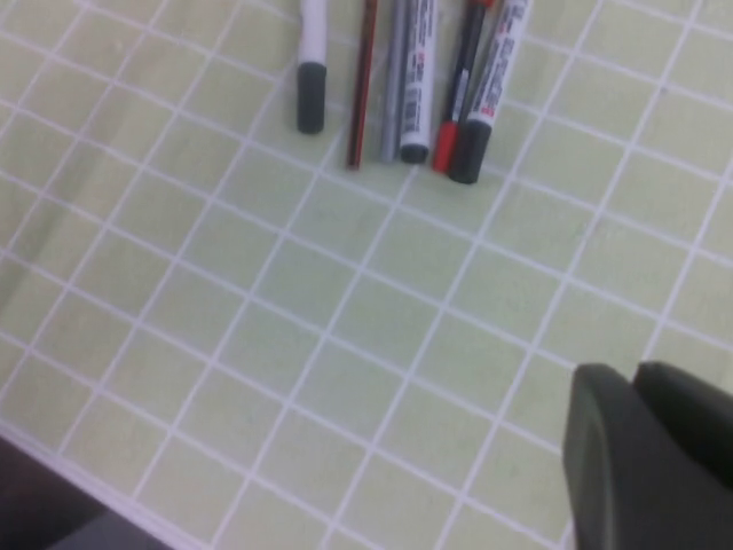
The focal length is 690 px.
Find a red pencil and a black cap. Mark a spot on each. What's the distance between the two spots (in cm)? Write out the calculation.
Red pencil: at (360, 100), depth ≈ 38.3 cm
Black cap: at (312, 73), depth ≈ 37.9 cm
Offset across the image ≈ 2.9 cm
Depth offset = 38.3 - 37.9 = 0.4 cm
Straight-line distance = √(offset across the image² + depth offset²) = √(2.9² + 0.4²) = 2.9 cm
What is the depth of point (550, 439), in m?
0.326
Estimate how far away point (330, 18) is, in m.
0.407
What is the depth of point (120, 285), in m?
0.382
